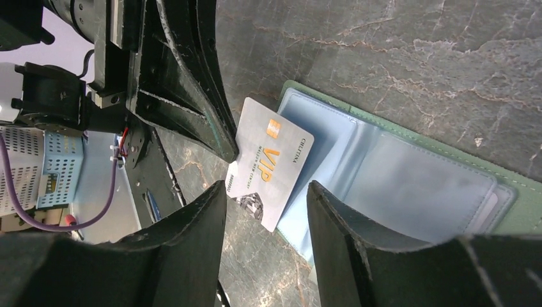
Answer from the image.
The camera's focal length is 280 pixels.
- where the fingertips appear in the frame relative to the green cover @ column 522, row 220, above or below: Above.
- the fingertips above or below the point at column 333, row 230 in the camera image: Above.
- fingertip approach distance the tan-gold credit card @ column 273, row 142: 0.04 m.
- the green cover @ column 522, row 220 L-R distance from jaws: 0.10 m right.
